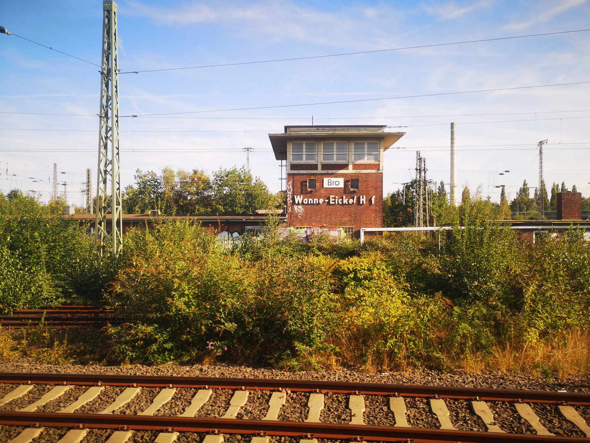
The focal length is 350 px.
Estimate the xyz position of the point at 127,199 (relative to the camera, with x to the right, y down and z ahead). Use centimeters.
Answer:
(-2434, -318, 5131)

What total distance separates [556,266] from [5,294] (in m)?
16.5

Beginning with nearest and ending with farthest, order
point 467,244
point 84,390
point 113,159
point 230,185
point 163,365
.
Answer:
point 84,390, point 163,365, point 467,244, point 113,159, point 230,185

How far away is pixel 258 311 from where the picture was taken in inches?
310

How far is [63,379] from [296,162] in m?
22.6

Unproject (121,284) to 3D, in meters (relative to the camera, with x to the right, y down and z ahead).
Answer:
(-4.32, 1.57, 8.78)

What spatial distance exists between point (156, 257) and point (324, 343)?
4626mm

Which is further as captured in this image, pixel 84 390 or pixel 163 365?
pixel 163 365

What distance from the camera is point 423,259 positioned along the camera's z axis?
1228 centimetres

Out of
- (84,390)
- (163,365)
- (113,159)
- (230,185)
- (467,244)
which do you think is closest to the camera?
(84,390)

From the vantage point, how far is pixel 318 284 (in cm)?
788

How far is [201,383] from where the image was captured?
616 centimetres

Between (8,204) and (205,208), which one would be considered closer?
(8,204)

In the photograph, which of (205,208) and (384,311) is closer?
(384,311)

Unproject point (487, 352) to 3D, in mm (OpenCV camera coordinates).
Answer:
(4084, 2782, 7492)

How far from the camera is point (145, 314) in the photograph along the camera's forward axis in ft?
25.7

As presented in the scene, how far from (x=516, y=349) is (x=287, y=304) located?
5.10m

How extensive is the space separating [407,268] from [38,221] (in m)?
14.1

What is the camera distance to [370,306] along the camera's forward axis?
27.7 feet

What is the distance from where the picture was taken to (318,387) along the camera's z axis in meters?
5.98

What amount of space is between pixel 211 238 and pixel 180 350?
494 centimetres

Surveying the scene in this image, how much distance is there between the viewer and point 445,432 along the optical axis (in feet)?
15.4

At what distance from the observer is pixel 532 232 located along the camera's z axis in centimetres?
2059
